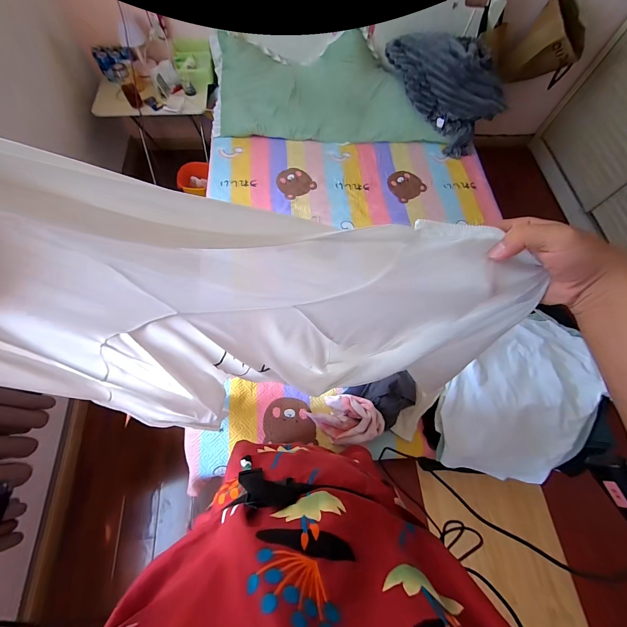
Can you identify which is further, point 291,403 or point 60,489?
point 60,489

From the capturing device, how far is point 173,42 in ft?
4.828

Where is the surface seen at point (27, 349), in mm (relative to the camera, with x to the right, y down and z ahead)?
(-264, 34, 263)

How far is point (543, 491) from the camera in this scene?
4.155ft

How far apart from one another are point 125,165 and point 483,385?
2.503 meters

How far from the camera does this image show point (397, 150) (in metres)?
1.517

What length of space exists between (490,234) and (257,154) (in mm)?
1459

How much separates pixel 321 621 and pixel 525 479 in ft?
3.533

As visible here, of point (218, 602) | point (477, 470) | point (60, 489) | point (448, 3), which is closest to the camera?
point (218, 602)

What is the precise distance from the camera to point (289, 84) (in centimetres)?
145.2

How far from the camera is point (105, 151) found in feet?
5.752

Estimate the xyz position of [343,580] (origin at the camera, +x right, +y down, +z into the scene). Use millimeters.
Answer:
(26, 239, 254)

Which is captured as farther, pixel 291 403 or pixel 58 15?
pixel 58 15

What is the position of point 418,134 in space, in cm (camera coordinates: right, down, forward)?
(54.9, -93.4, 148.4)

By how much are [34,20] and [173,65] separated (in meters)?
0.530

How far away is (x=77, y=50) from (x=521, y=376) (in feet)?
8.045

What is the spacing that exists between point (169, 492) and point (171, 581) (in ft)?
3.848

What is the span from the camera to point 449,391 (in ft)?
3.196

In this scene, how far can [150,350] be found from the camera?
0.377 m

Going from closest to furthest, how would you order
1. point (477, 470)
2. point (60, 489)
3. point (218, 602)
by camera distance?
point (218, 602), point (477, 470), point (60, 489)

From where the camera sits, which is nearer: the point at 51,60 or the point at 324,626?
the point at 324,626

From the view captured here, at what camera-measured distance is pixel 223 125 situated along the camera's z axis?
4.823 feet

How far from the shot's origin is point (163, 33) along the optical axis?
4.663 ft
